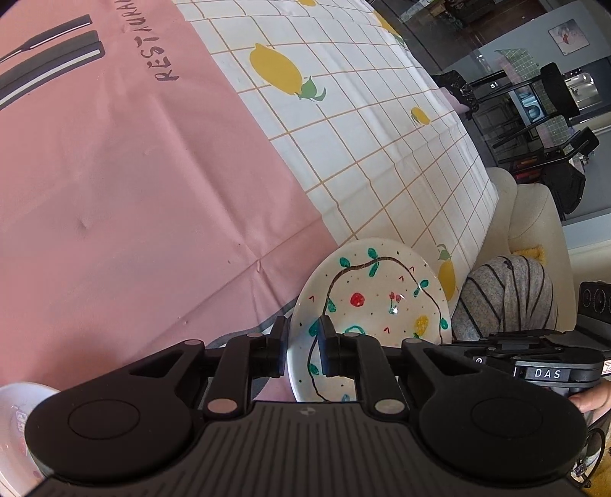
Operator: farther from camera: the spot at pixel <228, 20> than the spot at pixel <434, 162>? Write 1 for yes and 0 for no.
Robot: 0
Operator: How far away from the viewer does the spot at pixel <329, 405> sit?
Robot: 6.1 centimeters.
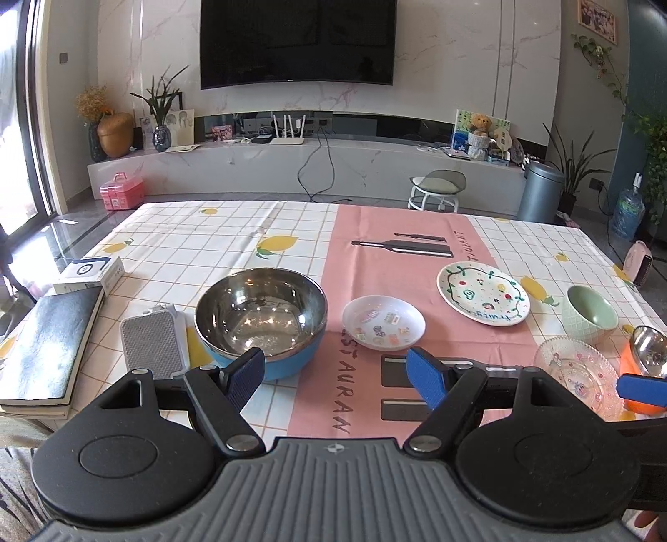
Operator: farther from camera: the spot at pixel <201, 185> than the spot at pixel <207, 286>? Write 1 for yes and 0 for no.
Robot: 1
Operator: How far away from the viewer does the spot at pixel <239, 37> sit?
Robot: 143.2 centimeters.
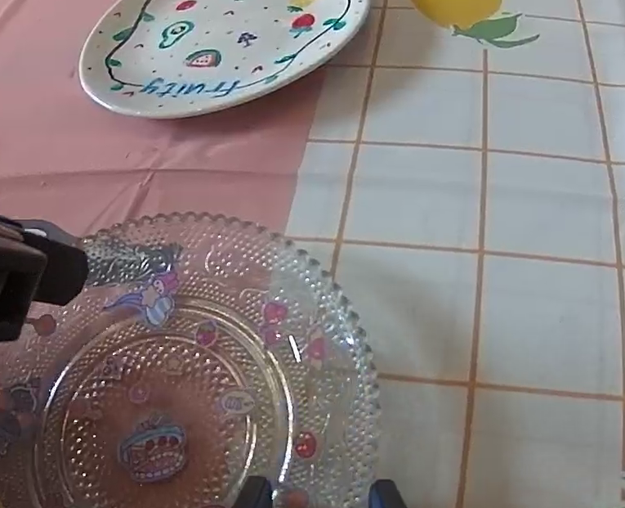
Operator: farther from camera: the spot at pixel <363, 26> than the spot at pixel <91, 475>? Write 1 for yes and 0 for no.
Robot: 1
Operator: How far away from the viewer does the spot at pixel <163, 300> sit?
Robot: 18.2 centimeters.
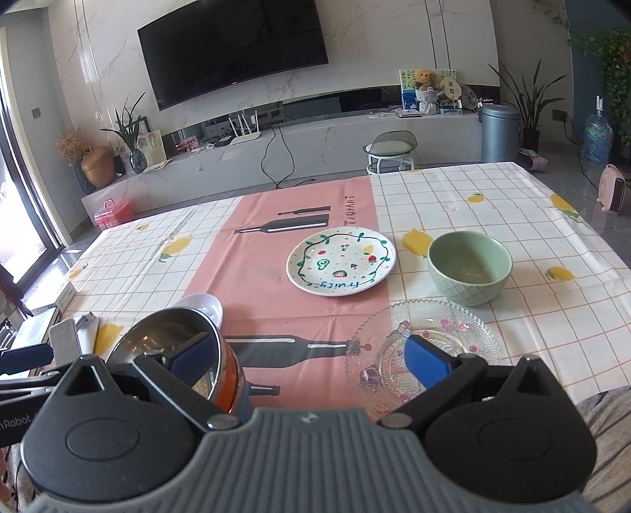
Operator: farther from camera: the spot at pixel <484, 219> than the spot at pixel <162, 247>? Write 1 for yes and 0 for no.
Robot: 0
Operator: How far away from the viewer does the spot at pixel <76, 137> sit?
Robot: 175.5 centimeters.
